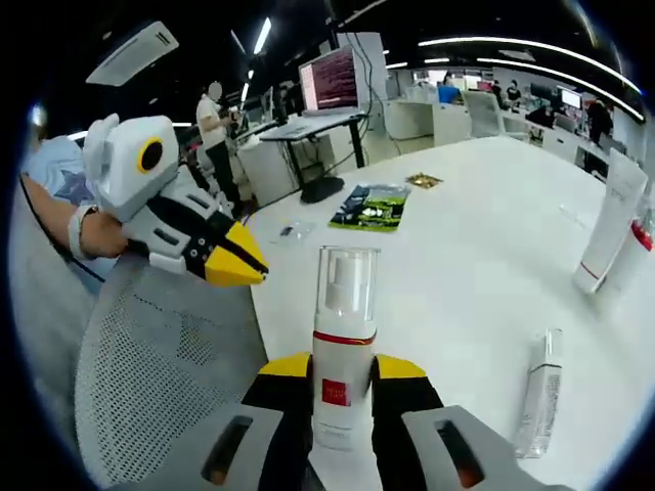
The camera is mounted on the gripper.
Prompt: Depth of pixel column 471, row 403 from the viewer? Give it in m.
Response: ~0.125 m.

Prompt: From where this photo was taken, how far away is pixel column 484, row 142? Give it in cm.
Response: ~60.0 cm.

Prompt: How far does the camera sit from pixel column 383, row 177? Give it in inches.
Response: ~18.0 in.

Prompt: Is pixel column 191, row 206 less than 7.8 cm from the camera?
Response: No.

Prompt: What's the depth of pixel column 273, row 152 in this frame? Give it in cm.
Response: ~149.9 cm.

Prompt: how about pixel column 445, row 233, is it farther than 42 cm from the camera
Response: No.

